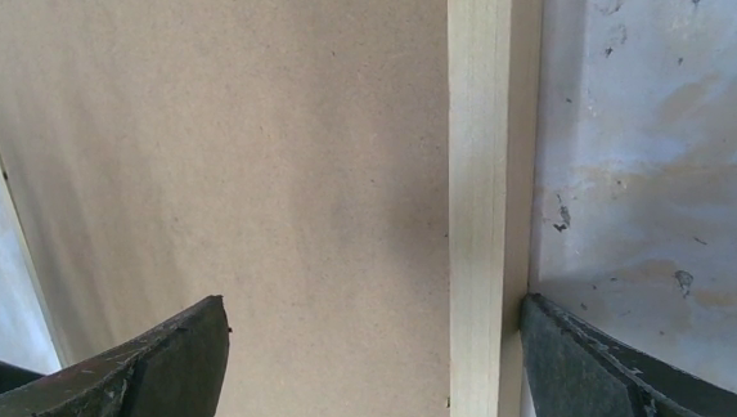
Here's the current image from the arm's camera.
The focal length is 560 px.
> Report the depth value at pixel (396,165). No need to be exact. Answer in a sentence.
The camera is 158 millimeters from pixel (396,165).
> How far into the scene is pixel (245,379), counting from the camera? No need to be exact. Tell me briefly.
243 millimeters, roughly.
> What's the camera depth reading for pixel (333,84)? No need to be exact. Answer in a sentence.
It's 164 millimeters away.
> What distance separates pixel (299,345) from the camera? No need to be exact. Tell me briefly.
Maybe 212 millimeters.
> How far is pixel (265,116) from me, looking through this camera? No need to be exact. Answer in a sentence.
The camera is 187 millimeters from pixel (265,116).
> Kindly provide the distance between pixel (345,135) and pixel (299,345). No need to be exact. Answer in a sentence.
The distance is about 89 millimeters.
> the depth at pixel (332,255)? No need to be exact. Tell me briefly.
186 millimeters, roughly.
